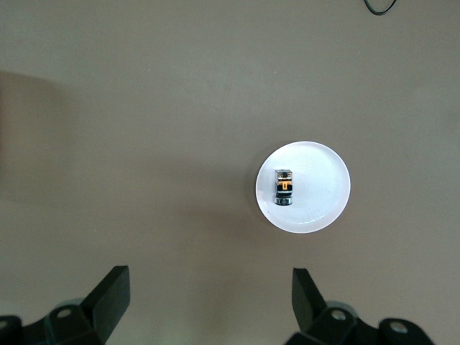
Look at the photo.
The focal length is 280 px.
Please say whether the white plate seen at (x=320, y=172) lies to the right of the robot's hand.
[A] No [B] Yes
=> [B]
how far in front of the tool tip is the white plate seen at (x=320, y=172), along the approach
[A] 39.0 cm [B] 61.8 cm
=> [A]
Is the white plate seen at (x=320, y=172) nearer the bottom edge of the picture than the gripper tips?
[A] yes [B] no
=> [B]
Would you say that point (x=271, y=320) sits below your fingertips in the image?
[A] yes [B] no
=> [A]
